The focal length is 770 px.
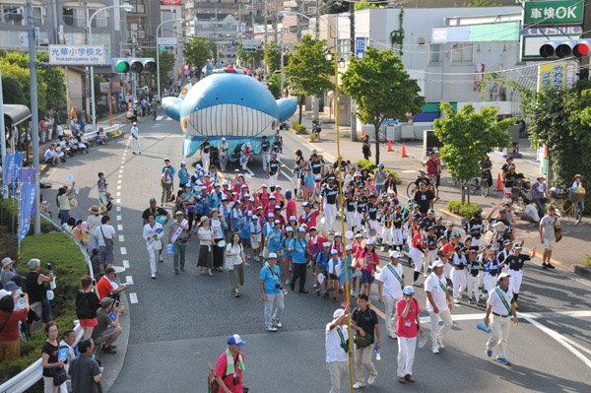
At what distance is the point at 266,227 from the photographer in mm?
18734

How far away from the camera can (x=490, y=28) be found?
39750mm

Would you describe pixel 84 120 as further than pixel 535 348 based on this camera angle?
Yes

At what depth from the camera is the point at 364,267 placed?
51.4ft

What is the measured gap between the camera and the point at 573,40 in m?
18.7

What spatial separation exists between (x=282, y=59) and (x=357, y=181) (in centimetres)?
3404

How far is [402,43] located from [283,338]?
111ft

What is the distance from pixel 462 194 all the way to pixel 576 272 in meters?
6.75

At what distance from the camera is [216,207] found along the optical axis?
2106 cm

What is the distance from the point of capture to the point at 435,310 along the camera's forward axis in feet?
43.8

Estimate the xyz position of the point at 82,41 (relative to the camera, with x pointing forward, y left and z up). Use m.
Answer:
(62.91, 17.31, 12.56)

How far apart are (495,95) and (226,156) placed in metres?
20.2

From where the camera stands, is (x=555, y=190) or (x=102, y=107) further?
(x=102, y=107)

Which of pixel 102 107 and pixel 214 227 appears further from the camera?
pixel 102 107

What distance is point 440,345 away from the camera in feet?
45.2

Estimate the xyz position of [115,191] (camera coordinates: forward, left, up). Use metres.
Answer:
(28.30, 6.57, 0.18)

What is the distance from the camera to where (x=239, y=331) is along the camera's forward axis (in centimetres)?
1471

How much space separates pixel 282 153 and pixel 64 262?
22.8 metres

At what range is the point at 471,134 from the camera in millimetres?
24047

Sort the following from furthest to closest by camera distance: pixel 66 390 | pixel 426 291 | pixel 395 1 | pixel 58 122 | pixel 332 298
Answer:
pixel 395 1 > pixel 58 122 > pixel 332 298 > pixel 426 291 > pixel 66 390

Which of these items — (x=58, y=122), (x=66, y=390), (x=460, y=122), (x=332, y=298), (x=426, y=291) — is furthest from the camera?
(x=58, y=122)

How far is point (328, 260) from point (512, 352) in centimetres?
441

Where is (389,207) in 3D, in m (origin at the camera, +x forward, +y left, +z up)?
(20.58, -2.50, -0.29)
